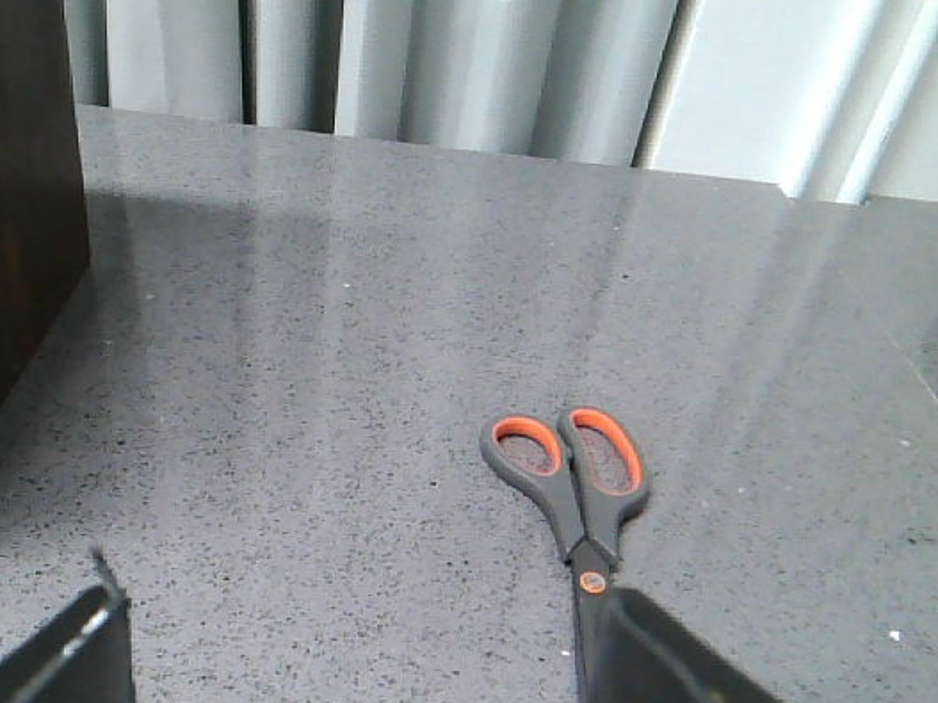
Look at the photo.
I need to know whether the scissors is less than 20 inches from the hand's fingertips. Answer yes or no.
Yes.
